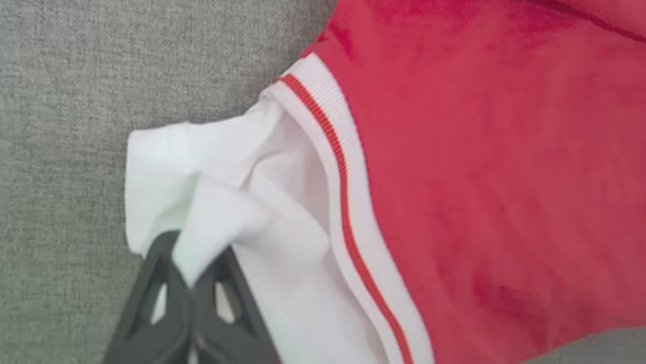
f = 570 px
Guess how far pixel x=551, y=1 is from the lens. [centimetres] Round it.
22 centimetres.
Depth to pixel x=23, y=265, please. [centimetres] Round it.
14 centimetres.
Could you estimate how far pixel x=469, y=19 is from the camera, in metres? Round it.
0.20 metres.
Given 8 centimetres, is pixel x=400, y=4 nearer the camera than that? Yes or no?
No.
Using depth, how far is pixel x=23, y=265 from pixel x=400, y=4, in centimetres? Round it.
14 centimetres.
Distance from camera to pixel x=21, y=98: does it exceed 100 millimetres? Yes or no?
Yes.
